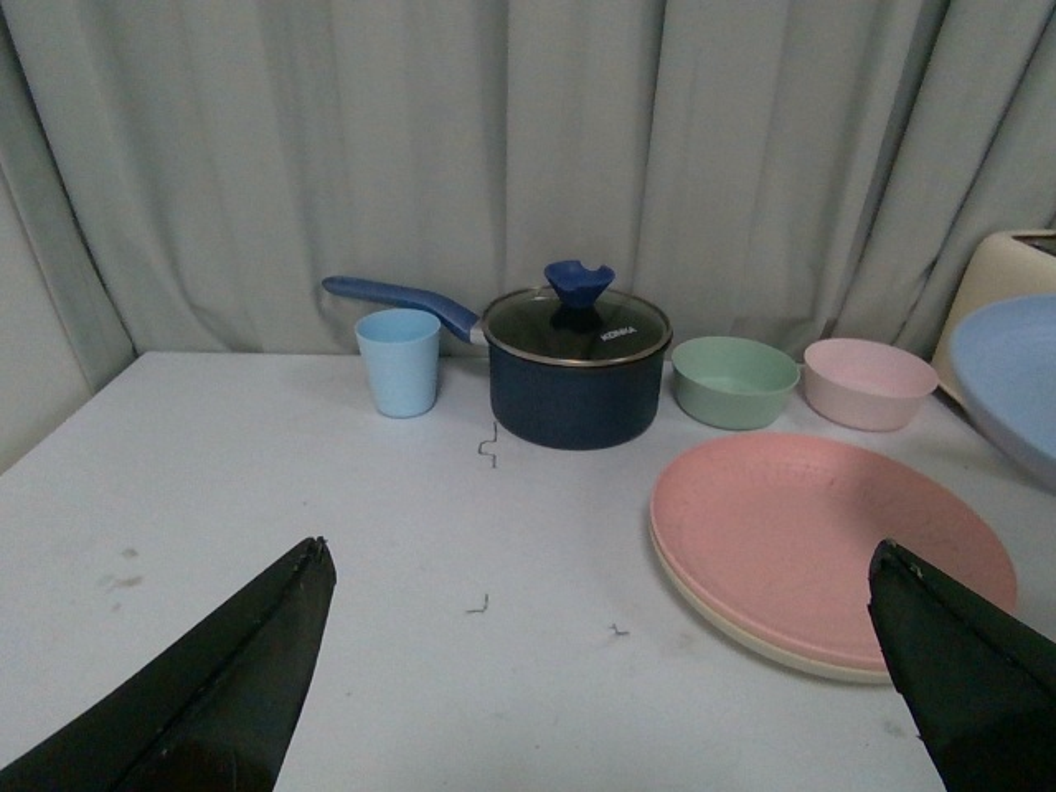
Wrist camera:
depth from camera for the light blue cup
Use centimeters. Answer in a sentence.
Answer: The light blue cup is at a depth of 57.0 cm.
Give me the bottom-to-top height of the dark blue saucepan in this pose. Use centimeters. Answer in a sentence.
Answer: As it sits, the dark blue saucepan is 13.1 cm tall.
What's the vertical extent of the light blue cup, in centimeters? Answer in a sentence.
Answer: The light blue cup rises 8.3 cm from the table.
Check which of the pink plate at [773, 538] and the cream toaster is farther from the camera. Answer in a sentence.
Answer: Comparing the cream toaster and the pink plate at [773, 538], the more distant object is the cream toaster.
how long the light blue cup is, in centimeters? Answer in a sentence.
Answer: The physical length of the light blue cup comes to roughly 10.1 cm.
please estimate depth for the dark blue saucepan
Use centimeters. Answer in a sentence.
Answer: The dark blue saucepan appears at a camera distance of 52.3 cm.
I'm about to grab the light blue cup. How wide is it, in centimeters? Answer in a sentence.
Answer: From the image, the width of the light blue cup is estimated at 6.3 cm.
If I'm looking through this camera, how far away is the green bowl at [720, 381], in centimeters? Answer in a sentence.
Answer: Seen from the camera, the green bowl at [720, 381] lies at a depth of 67.6 cm.
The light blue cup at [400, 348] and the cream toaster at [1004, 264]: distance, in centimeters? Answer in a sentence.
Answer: In the real scene, the light blue cup at [400, 348] and the cream toaster at [1004, 264] are separated by 54.3 cm, point to point.
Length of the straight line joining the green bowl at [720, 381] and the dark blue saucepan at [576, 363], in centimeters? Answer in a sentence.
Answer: A string stretched from the green bowl at [720, 381] to the dark blue saucepan at [576, 363] would measure 22.1 cm.
